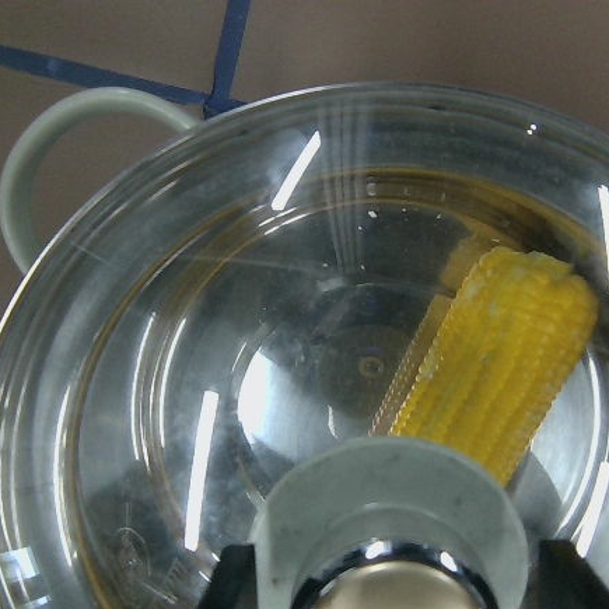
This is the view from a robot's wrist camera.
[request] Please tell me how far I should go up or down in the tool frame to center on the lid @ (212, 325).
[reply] Up: 5.3 cm.
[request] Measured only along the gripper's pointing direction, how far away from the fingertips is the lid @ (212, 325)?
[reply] 9.7 cm.
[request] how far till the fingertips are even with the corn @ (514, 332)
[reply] 7.1 cm.
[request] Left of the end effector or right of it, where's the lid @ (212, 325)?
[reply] Left.
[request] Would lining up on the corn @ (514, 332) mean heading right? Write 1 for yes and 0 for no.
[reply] 1
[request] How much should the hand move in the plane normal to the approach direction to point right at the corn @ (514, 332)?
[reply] Right: 4.5 cm; up: 5.3 cm.
